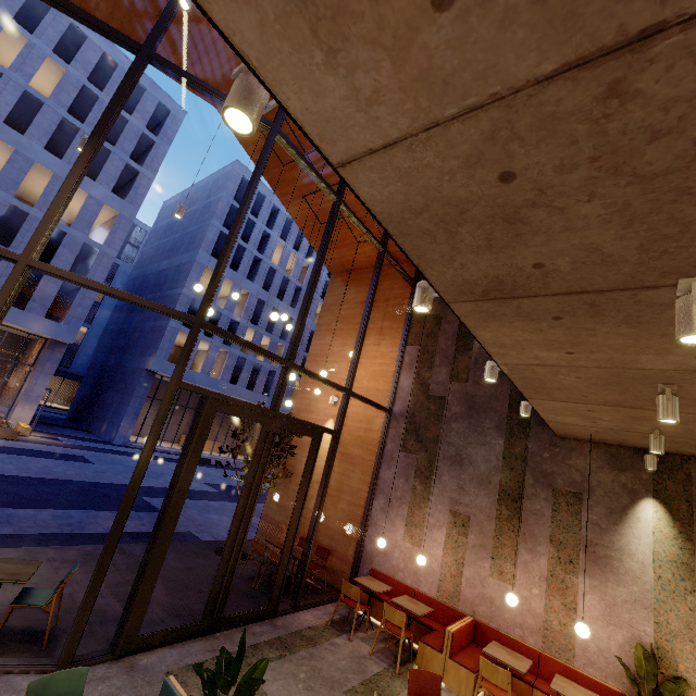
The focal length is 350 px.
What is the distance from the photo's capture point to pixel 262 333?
35469mm

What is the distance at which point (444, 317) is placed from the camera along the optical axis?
32.4 ft

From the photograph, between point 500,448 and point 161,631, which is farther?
point 500,448

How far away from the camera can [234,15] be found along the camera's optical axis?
4.04 ft

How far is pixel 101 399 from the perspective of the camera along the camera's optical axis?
101ft

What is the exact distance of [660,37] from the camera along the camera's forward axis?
3.32 feet

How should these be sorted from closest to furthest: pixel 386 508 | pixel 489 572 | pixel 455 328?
pixel 489 572 → pixel 386 508 → pixel 455 328

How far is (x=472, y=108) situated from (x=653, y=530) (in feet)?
25.2

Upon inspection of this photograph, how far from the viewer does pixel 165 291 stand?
31344 millimetres

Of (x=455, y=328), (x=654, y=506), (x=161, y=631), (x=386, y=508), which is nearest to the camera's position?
(x=161, y=631)

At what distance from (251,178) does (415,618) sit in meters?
9.09

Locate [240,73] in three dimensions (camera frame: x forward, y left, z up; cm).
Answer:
(158, 49, 125)

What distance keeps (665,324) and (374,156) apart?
2.31 metres

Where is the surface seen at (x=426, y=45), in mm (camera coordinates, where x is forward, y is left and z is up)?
(1172, -266, 1020)

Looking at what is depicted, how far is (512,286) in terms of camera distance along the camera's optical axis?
2410 millimetres

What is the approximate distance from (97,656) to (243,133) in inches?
249

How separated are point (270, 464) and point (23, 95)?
96.9ft

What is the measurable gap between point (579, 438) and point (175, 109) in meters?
35.7

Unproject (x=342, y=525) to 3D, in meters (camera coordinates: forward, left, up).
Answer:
(9.37, 0.16, -4.79)

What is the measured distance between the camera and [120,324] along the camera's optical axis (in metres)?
35.6

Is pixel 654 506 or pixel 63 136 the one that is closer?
pixel 654 506

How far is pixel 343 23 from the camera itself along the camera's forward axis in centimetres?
117

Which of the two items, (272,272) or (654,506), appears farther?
(272,272)
